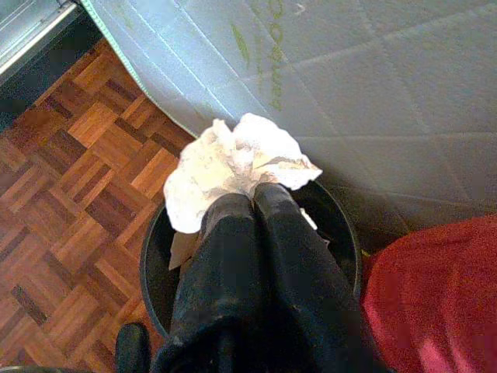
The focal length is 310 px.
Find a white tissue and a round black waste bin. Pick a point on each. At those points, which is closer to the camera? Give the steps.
White tissue: at (225, 162), depth ≈ 11.5 cm
Round black waste bin: at (159, 281), depth ≈ 42.7 cm
Depths: 11.5 < 42.7
Closer to the camera: white tissue
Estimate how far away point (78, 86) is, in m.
0.886
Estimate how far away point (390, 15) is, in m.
0.184
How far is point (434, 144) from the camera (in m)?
0.252
